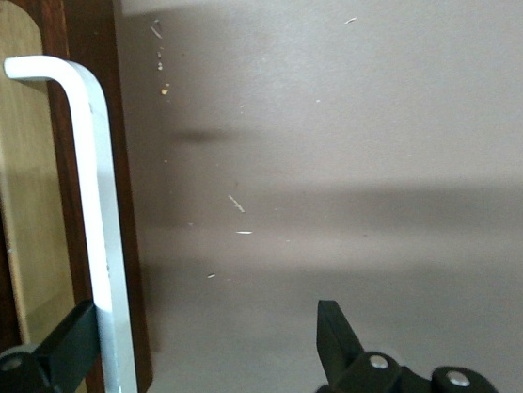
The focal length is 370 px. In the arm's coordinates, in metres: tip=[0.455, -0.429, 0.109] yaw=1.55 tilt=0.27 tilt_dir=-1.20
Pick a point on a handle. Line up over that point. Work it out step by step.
Handle: pixel (100, 224)
Where the gripper would land: (259, 224)
Error right in the image: about -0.034 m
Error up in the image: about 0.047 m
Image right, in the arm's axes = (cos(yaw), sin(yaw)) = (cos(1.55), sin(1.55)) = (0.021, 1.000)
Image up, in the arm's axes = (-sin(yaw), cos(yaw)) = (-1.000, 0.021)
Move = error right * image right + error up * image up = -0.034 * (0.021, 1.000) + 0.047 * (-1.000, 0.021) = (-0.048, -0.033) m
New position = tip + move = (0.455, -0.429) + (-0.048, -0.033) = (0.407, -0.462) m
Distance to move = sqrt((-0.048)^2 + (-0.033)^2) = 0.058 m
Lined up to begin with (within 0.02 m)? 0.058 >= 0.02, so no
